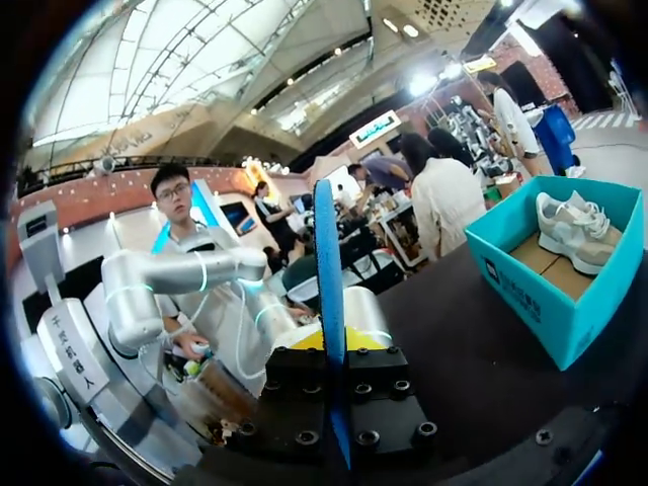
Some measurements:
### The point at (386, 69) and the point at (504, 136): distance in m? Round it. Digits only.
4.0

### Looking at this photo, would you say the point at (420, 191) is nearer to the camera than the point at (504, 136)?
yes

### Which has the larger distance to the camera, the point at (242, 236) or the point at (391, 221)?
point at (242, 236)

### How far does the point at (171, 186) lie from the point of view of this shot in m? Round it. Digits only.
0.6

### In the actual world, the point at (242, 236) is how far from the point at (171, 186) in m? Round it. Digits only.
3.5

### Where along the depth axis is the point at (156, 289), counting from the camera in m? Round it. Digits only.
0.4

